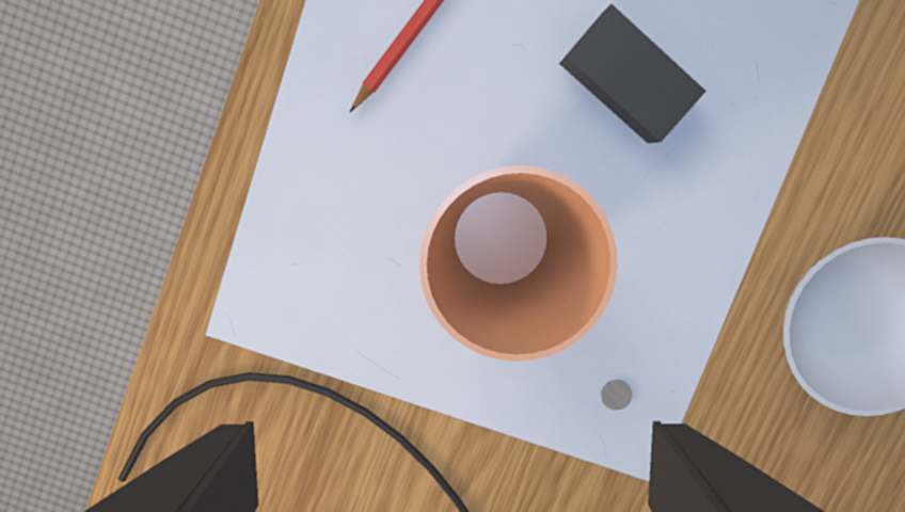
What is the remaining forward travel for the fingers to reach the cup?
25.4 centimetres
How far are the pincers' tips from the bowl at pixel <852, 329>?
34.8 centimetres
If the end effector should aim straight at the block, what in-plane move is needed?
right 9.3 centimetres, up 8.9 centimetres
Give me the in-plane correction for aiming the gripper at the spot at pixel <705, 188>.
right 14.4 centimetres, up 3.0 centimetres
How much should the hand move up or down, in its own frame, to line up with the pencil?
up 10.4 centimetres
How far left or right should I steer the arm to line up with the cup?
right 3.7 centimetres
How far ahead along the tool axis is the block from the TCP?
23.8 centimetres
